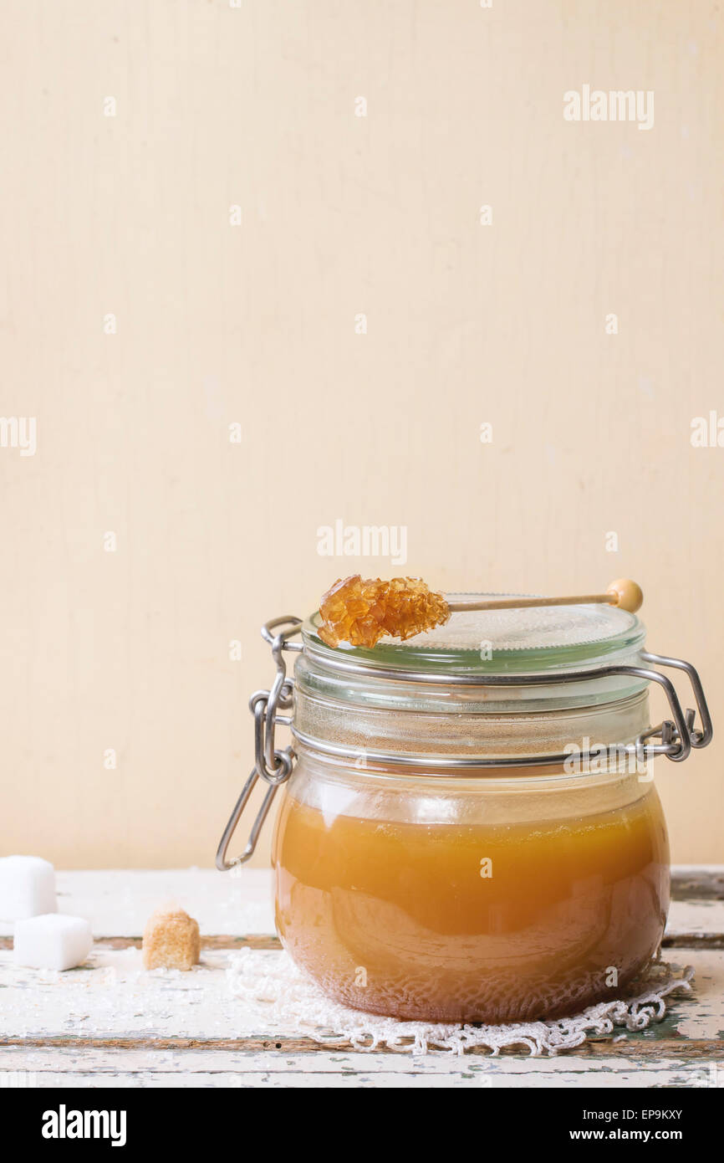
Query: Depth to the glass jar, please. (Unit: cm) Round it.
Result: 46
Query: Camera-to-metal wire bail clasp at pixel (265, 740) range, in cm? Round it.
Result: 49
Query: At what distance from the camera does the clear glass jar lid appear, in cm? Round it.
Result: 47
Query: In this picture, how far from the camera is the white crocheted doily, in cm? Round it.
Result: 46
Query: What distance is the amber sugar crystal at pixel (379, 610) from the camera at, in cm? Round it.
Result: 46
